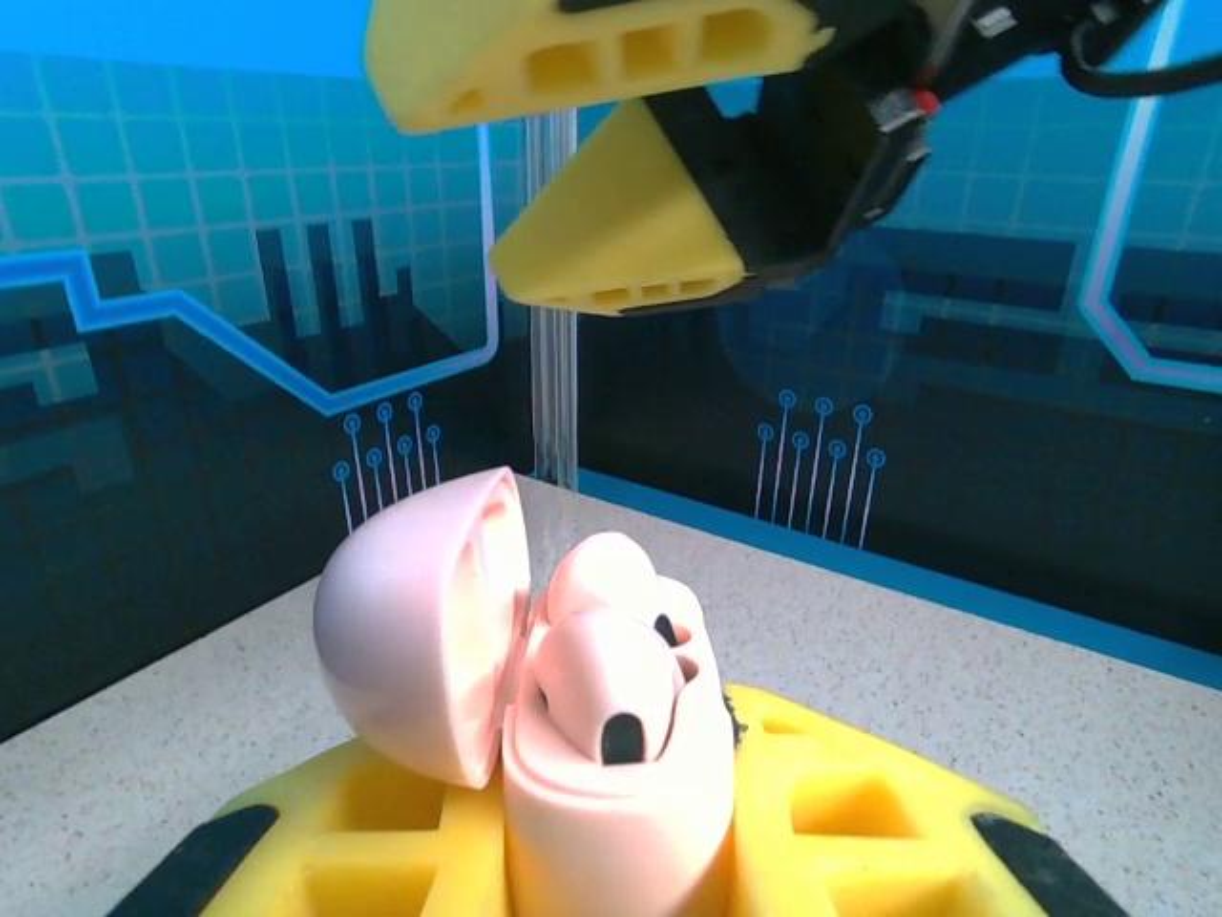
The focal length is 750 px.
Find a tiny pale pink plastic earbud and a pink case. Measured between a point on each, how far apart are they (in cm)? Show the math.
Tiny pale pink plastic earbud: pixel (608, 673), depth ~ 6.0 cm
Pink case: pixel (440, 650), depth ~ 5.8 cm
Gap across the image ~ 1.3 cm
Depth gap = 6.0 - 5.8 = 0.2 cm
Total distance = sqrt(gap across the image**2 + depth gap**2) = sqrt(1.3**2 + 0.2**2) = 1.3 cm
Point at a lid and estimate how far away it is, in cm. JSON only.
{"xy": [422, 602], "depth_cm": 5.9}
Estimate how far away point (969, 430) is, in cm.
63.2
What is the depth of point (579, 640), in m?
0.06
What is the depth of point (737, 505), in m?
0.79
